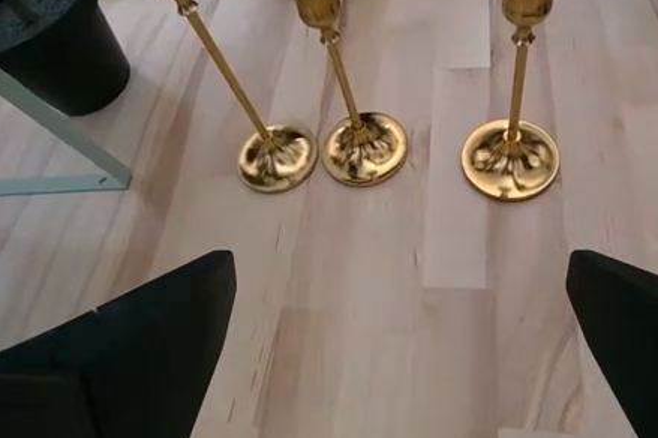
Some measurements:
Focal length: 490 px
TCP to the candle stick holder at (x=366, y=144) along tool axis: 259 mm
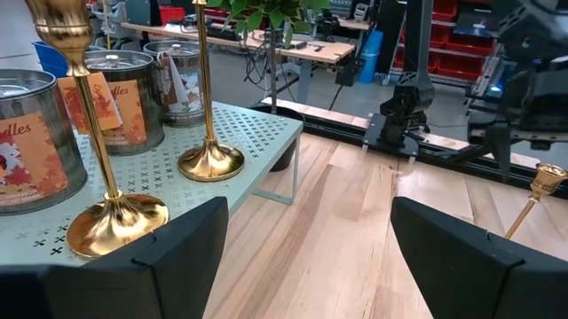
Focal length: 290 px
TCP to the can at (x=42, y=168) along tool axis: 102 mm
